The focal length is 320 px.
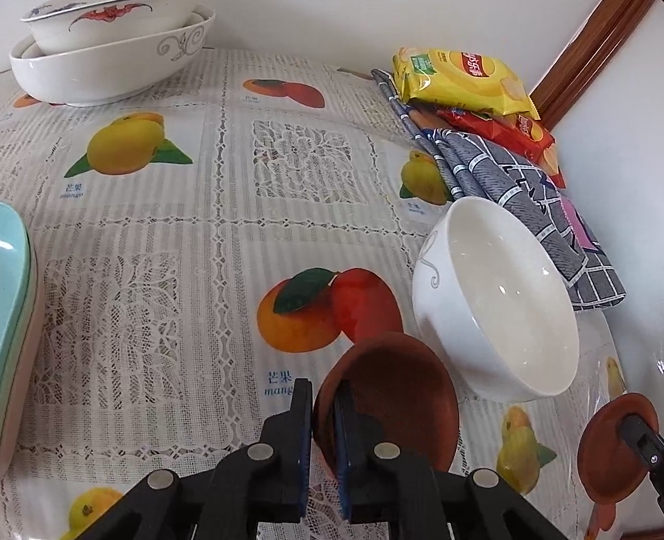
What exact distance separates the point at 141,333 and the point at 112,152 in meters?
0.132

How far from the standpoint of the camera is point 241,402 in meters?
0.130

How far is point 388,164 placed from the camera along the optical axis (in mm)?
265

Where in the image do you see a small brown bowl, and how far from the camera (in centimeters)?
[393, 399], 12.8 centimeters

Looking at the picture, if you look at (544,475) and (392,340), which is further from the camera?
(544,475)

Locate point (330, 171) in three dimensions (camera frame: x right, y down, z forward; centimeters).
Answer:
(-0.1, -7.4, 23.6)

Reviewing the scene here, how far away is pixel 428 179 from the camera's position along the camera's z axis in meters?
0.281

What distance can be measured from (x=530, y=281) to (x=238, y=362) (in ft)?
0.633

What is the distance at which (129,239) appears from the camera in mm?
148

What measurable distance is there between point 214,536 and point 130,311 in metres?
0.119

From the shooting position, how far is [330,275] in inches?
7.22

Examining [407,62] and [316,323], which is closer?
[316,323]

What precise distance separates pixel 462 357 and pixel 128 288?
16.2cm

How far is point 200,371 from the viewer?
130mm

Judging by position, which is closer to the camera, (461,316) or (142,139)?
(461,316)

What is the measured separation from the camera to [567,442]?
18.9 centimetres

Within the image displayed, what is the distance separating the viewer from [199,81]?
0.252m

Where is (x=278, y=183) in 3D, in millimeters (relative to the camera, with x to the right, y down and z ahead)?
(-35, -59, 210)

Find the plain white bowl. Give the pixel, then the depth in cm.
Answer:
[498,305], 19.8 cm
